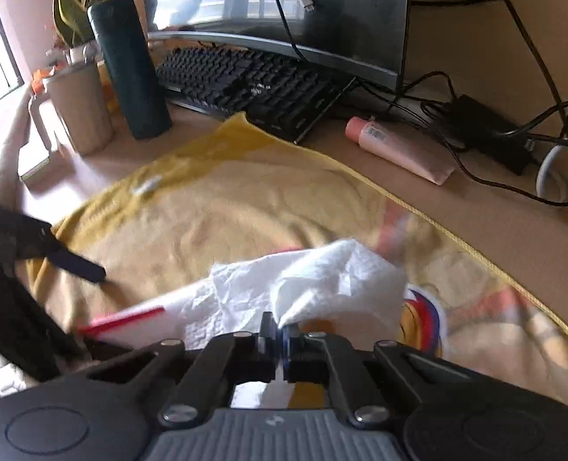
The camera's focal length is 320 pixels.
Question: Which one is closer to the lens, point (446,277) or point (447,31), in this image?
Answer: point (446,277)

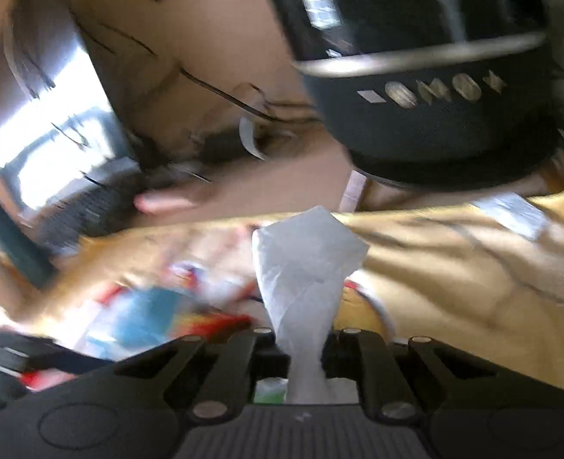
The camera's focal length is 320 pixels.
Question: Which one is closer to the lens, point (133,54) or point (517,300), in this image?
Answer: point (517,300)

